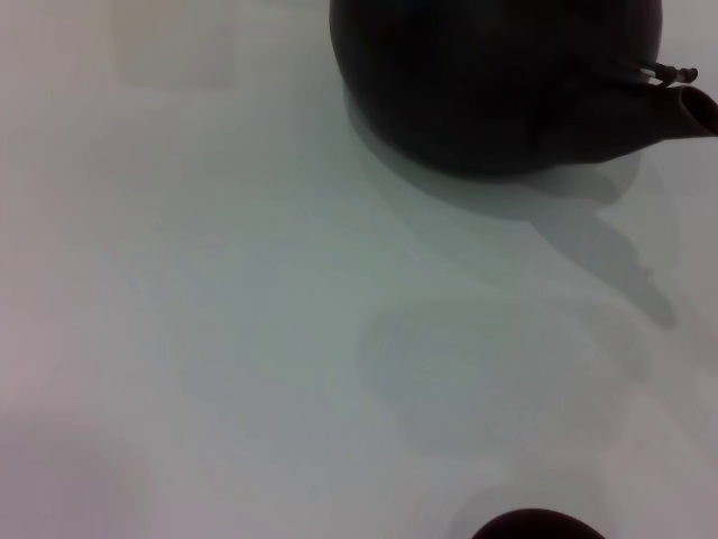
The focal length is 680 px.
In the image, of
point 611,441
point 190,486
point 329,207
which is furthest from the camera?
point 329,207

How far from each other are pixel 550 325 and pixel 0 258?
0.193 m

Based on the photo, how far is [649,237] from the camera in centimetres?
28.8

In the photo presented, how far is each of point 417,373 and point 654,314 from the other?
101mm

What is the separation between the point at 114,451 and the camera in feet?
0.653

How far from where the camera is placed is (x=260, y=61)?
12.26 inches

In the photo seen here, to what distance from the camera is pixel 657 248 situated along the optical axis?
28.6cm

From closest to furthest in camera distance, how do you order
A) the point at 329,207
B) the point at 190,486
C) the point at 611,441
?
the point at 190,486 → the point at 611,441 → the point at 329,207

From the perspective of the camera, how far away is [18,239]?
0.771 feet

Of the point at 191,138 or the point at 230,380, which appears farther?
the point at 191,138

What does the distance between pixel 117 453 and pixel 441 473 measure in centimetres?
9.7

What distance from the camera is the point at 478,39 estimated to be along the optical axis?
21.8 centimetres

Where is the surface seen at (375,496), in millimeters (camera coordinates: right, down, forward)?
(3, 68, 204)

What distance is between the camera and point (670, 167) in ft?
1.040

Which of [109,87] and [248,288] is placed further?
[109,87]

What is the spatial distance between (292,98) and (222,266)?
96 millimetres

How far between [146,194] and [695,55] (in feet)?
0.983

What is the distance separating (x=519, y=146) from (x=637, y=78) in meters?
0.044

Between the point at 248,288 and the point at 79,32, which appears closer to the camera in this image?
the point at 248,288

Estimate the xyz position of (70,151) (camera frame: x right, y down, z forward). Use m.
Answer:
(-0.113, -0.046, 0.261)

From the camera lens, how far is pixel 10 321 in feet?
0.712

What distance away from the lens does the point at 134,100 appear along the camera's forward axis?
283mm

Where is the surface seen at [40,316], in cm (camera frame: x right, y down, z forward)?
(-10.4, 1.4, 22.0)
